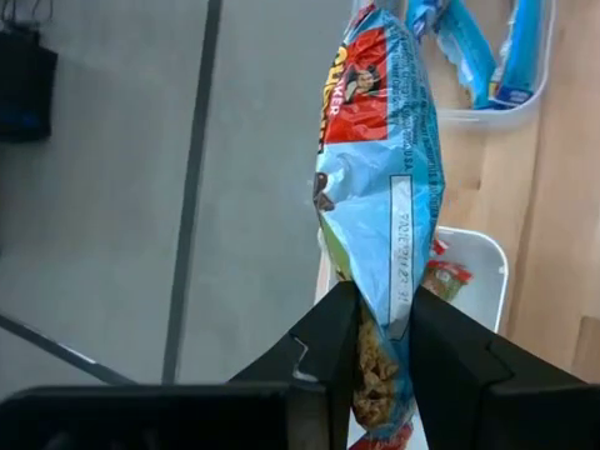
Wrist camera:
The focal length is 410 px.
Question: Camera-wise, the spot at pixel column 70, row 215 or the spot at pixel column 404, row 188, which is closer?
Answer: spot at pixel column 404, row 188

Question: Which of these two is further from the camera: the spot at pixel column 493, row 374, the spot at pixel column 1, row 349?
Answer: spot at pixel column 1, row 349

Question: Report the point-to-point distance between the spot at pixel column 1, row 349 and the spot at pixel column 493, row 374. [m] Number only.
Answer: 2.91

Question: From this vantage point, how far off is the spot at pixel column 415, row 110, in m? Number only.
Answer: 0.10

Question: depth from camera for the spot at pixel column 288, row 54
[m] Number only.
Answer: 1.44

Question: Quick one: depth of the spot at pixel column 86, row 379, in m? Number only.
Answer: 1.96

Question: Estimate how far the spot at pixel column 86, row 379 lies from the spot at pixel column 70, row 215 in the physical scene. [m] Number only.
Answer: 0.78

